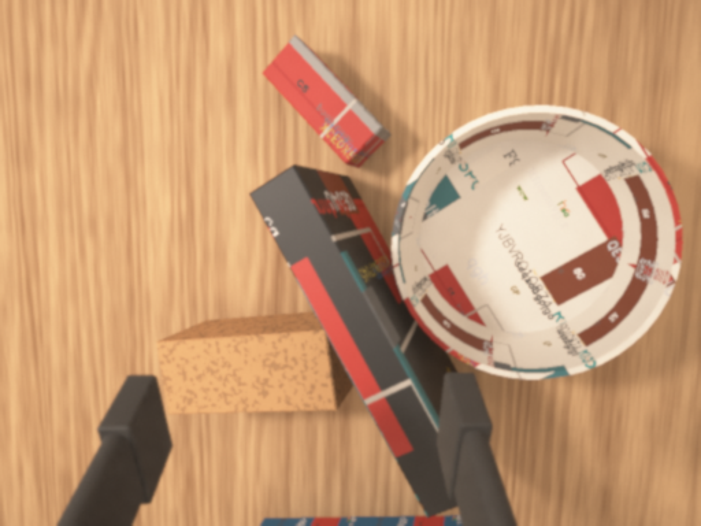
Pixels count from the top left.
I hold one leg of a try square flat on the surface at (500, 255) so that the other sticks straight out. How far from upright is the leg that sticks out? roughly 0 degrees
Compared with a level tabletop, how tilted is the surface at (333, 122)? roughly 0 degrees
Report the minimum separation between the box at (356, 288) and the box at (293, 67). roughly 0.6 cm
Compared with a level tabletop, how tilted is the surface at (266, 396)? roughly 0 degrees
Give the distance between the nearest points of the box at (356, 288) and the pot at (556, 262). roughly 0.5 cm
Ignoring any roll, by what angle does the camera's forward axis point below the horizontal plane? roughly 74 degrees
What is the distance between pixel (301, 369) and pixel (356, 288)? roughly 6.4 cm
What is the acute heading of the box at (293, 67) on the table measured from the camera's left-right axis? roughly 46 degrees
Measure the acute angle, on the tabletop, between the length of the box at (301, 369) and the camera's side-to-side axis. roughly 8 degrees
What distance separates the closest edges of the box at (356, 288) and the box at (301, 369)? roughly 1.3 cm
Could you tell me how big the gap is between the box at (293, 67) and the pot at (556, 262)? roughly 2.8 cm
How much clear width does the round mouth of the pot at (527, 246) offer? roughly 9.8 cm
